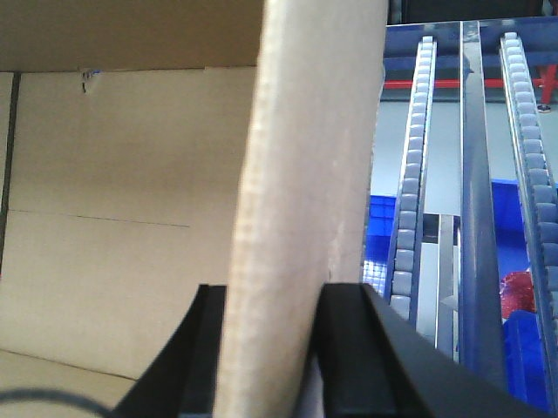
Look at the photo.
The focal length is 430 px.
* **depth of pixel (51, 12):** 10.9 in
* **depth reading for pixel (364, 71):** 6.2 in
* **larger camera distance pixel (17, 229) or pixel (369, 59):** Pixel (17, 229)
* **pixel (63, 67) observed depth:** 15.6 in
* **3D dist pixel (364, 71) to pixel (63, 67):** 13.2 in
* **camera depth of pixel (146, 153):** 14.6 in
